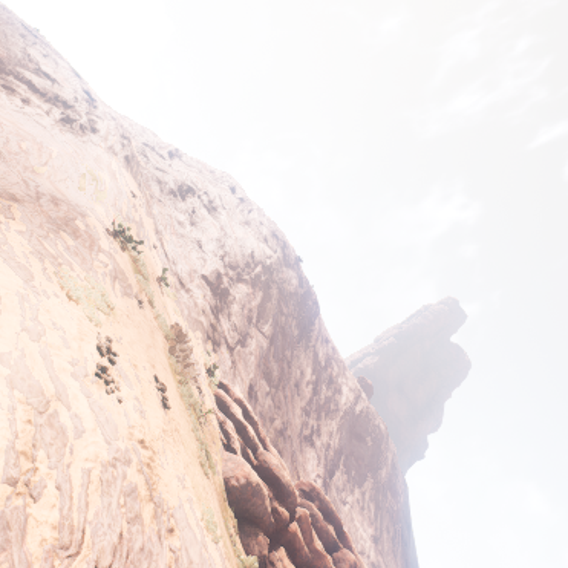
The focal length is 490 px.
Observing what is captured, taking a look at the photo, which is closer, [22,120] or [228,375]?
[22,120]

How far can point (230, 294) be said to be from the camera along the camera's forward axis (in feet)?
99.6

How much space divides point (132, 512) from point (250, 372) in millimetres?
22892

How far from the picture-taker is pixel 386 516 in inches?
2413

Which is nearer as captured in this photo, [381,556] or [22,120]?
[22,120]

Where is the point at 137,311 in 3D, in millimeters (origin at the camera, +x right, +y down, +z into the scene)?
(-3962, 669, 13309)

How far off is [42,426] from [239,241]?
93.4 feet

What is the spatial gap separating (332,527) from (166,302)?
1409 centimetres

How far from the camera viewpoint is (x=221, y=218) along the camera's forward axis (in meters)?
33.2

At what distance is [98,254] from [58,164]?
4115 mm

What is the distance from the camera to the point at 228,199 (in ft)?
118

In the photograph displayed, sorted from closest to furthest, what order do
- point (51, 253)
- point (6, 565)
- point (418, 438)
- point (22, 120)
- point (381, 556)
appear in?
1. point (6, 565)
2. point (51, 253)
3. point (22, 120)
4. point (381, 556)
5. point (418, 438)

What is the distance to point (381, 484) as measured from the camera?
6186cm

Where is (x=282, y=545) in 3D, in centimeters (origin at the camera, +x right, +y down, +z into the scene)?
(-9, 873, 1819)

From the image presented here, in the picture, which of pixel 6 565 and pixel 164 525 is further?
pixel 164 525

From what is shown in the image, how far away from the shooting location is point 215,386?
69.8ft

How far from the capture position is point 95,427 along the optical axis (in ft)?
24.6

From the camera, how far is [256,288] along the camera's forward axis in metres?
34.5

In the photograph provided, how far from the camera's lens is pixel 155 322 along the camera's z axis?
50.4 feet

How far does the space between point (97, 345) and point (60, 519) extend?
3.61 meters

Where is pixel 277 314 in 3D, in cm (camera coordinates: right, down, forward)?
(-53, 211, 3792)

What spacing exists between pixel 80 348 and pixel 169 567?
11.7ft

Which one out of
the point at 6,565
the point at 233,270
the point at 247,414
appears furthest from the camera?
the point at 233,270
